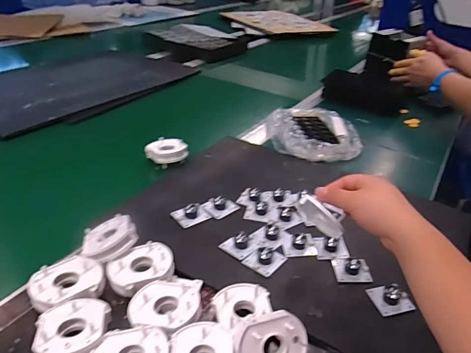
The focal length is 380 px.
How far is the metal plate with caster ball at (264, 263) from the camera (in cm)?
48.9
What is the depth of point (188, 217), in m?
0.55
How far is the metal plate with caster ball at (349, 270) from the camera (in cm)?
48.9
